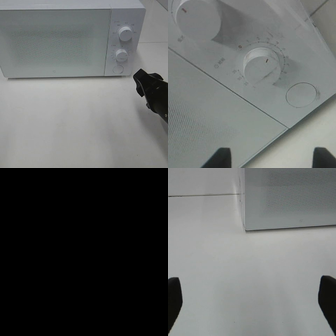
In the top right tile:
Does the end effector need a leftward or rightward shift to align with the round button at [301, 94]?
right
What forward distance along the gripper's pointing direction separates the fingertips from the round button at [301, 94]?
16.9cm
